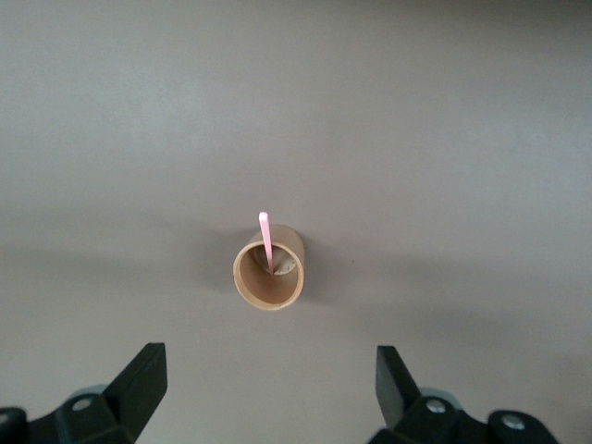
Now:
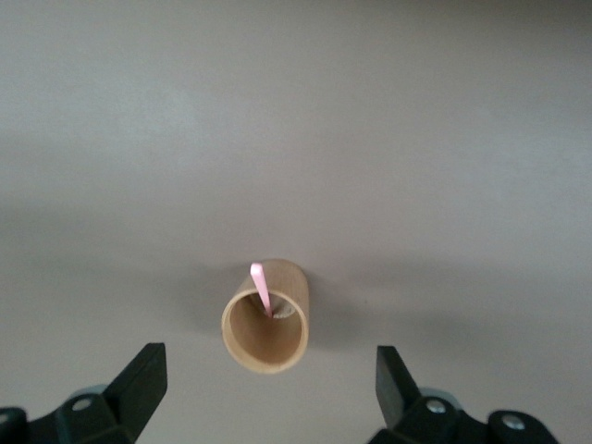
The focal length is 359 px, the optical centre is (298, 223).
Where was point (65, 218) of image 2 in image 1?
[94, 190]
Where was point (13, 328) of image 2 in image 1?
[50, 286]
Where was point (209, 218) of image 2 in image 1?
[219, 190]
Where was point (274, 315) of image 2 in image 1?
[275, 272]
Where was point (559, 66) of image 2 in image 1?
[518, 57]
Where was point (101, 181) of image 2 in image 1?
[125, 158]
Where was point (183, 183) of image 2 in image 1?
[197, 159]
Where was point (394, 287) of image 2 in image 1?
[378, 248]
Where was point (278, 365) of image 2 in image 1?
[280, 304]
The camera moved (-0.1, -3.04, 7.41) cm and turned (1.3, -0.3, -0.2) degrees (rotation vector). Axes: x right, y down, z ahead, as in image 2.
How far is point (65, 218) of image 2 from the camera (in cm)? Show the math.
Match in image 1: (94, 190)
Lens distortion: small
Corrected for the turn = (94, 190) rotated by (-1.3, 0.3, 0.2) degrees = (97, 198)
Disparity in x = 97 − 65 = 32 px
Pixels from centre = 97 − 298 = -201 px
Depth = (focal length × move right − pixels from centre × move ahead) ÷ disparity = (359 × (-0.1) − (-201) × 7.41) ÷ 32 = (-35.9 − (-1489.41)) ÷ 32 = 1453.51 ÷ 32 = 45.4 cm
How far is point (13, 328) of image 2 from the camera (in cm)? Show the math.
Match in image 1: (50, 286)
Lens distortion: small
Corrected for the turn = (50, 286) rotated by (-1.3, 0.3, 0.2) degrees = (51, 293)
Disparity in x = 51 − 13 = 38 px
Pixels from centre = 51 − 298 = -247 px
Depth = (focal length × move right − pixels from centre × move ahead) ÷ disparity = (359 × (-0.1) − (-247) × 7.41) ÷ 38 = (-35.9 − (-1830.27)) ÷ 38 = 1794.37 ÷ 38 = 47.2 cm
